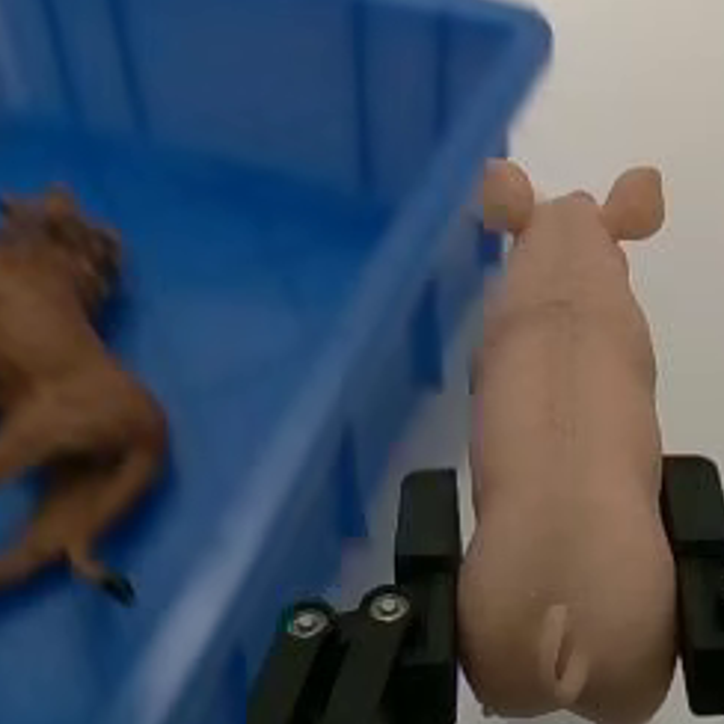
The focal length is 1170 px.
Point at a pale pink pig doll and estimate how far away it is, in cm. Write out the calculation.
Position in the image: (568, 577)
Edges: (473, 451), (660, 451)
Apparent span = 660 - 473 = 187 px
Physical span ≈ 2.6 cm
Distance = focal length · physical span / apparent span = 1170 · 2.6 / 187 = 16.3 cm
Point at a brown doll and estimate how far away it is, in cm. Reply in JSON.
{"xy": [13, 316], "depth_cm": 26.6}
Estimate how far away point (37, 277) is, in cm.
27.8
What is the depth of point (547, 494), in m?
0.155
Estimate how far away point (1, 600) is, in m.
0.242
